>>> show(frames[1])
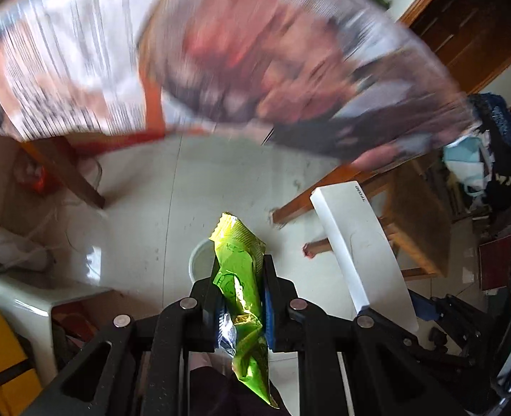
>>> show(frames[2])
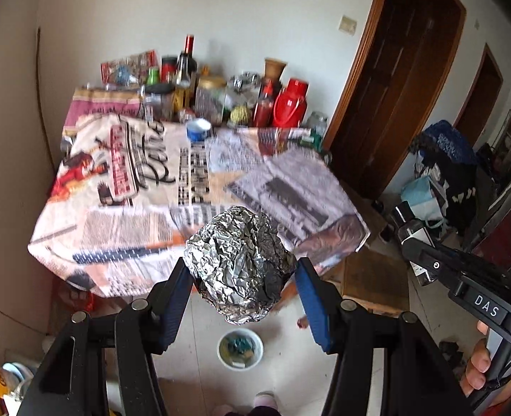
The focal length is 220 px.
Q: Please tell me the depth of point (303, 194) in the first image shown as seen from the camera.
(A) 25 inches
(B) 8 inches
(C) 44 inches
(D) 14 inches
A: A
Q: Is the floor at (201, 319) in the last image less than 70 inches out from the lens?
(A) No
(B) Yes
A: B
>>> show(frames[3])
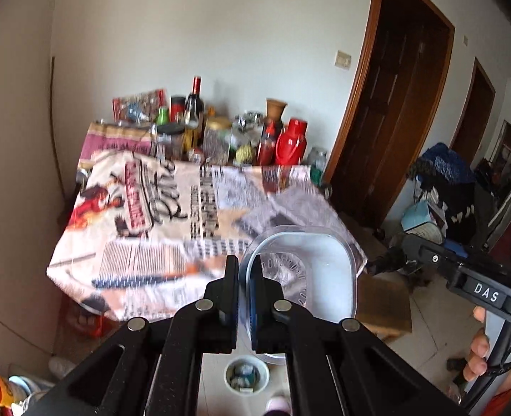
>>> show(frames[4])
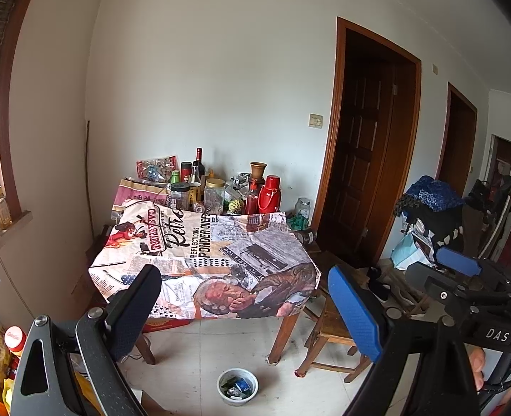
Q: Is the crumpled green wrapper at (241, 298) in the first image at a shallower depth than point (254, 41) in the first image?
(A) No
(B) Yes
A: B
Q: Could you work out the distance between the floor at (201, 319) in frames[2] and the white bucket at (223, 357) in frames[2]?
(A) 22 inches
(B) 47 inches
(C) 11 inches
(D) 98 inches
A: C
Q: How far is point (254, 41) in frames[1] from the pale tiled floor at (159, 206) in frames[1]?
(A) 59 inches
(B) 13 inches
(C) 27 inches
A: C
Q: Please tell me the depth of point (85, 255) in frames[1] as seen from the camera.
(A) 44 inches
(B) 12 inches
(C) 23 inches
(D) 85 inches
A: C
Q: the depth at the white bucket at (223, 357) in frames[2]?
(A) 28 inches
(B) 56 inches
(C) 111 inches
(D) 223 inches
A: A
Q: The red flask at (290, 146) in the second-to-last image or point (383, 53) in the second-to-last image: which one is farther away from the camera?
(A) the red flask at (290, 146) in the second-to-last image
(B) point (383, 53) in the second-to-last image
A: B
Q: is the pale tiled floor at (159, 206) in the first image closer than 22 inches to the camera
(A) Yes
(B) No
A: B
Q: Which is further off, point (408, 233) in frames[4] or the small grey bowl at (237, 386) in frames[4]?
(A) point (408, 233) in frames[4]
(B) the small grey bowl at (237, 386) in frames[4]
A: A
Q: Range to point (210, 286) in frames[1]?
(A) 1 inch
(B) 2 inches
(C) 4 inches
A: C
